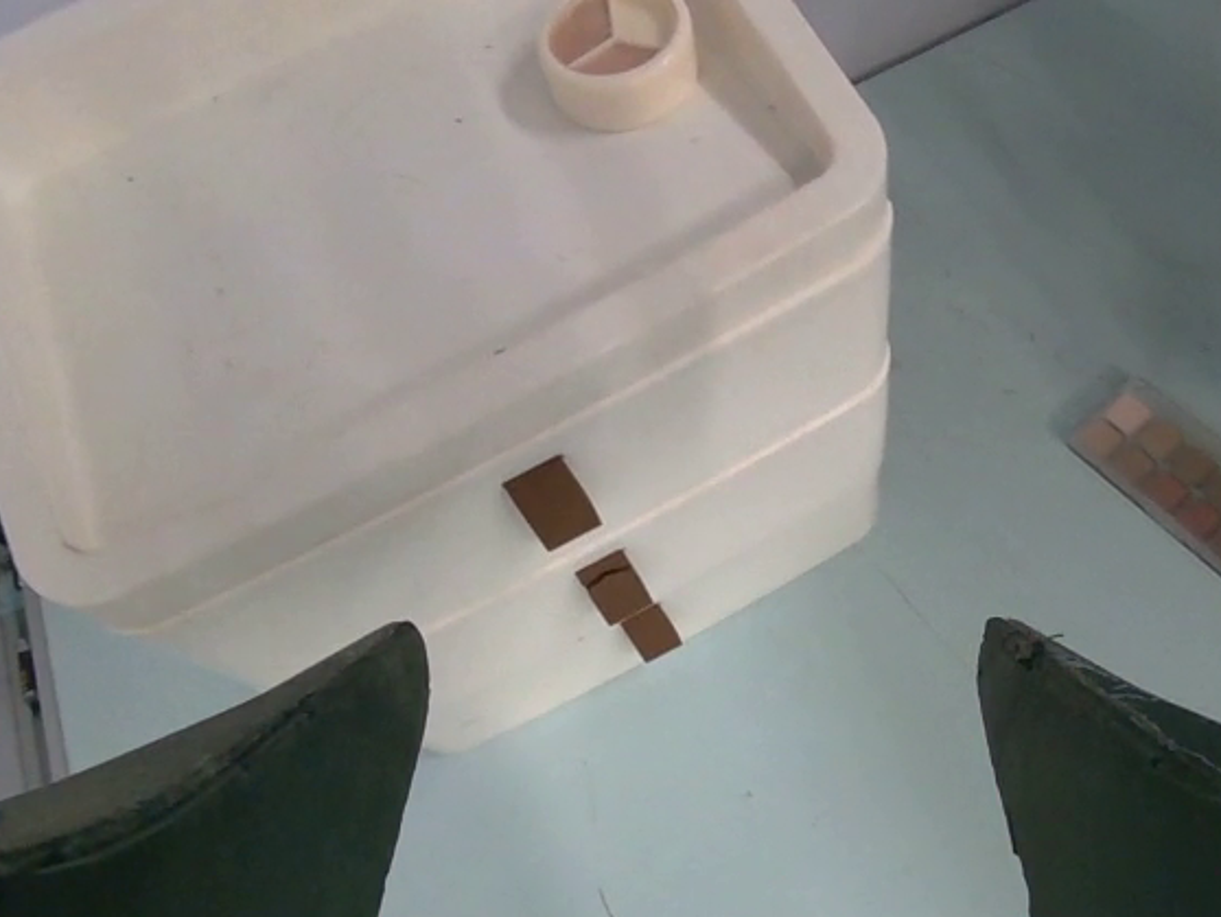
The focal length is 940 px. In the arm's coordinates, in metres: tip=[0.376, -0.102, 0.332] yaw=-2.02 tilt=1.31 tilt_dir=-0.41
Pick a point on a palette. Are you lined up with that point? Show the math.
Palette: at (1193, 482)
Where the gripper would land if lowered straight down: (818, 843)
Offset right in the image: about 0.197 m
Offset up in the image: about 0.168 m
Image right, in the arm's axes = (cos(yaw), sin(yaw)) = (cos(-2.02), sin(-2.02)) = (-0.434, -0.901)
Image up, in the arm's axes = (-sin(yaw), cos(yaw)) = (0.901, -0.434)
Move = offset right * image right + offset up * image up = 0.197 * (-0.434, -0.901) + 0.168 * (0.901, -0.434) = (0.066, -0.250) m
Target = tip + move = (0.376, -0.102) + (0.066, -0.250) = (0.442, -0.352) m
Distance to move = sqrt(0.066^2 + (-0.250)^2) = 0.259 m
Lined up (within 0.02 m)? 0.259 >= 0.02, so no
